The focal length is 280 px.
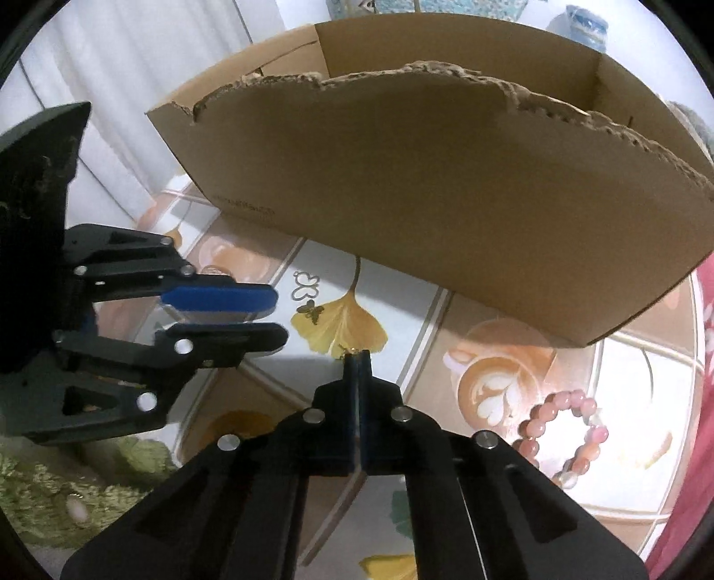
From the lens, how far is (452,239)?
0.10 metres

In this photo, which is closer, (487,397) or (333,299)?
(487,397)

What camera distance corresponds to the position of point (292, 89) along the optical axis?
0.07 metres

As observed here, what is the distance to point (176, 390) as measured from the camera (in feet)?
0.28

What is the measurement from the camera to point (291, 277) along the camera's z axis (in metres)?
0.16

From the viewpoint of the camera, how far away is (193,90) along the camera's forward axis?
0.455 ft

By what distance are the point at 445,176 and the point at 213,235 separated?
19.2cm

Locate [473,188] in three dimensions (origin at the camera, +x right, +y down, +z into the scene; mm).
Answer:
(37, -33, 75)

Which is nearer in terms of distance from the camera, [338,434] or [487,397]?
[338,434]

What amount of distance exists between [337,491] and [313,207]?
0.462 ft

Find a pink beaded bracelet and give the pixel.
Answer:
(563, 435)

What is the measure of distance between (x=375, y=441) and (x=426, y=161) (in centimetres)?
8.5

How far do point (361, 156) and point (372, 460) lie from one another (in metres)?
0.10

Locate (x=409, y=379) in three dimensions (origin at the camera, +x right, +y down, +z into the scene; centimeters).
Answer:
(2.6, 4.0, 12.4)

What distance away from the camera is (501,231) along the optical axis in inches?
3.28

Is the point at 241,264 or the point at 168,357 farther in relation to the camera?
the point at 241,264

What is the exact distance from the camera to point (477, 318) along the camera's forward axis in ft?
0.43

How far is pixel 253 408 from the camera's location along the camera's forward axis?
129mm
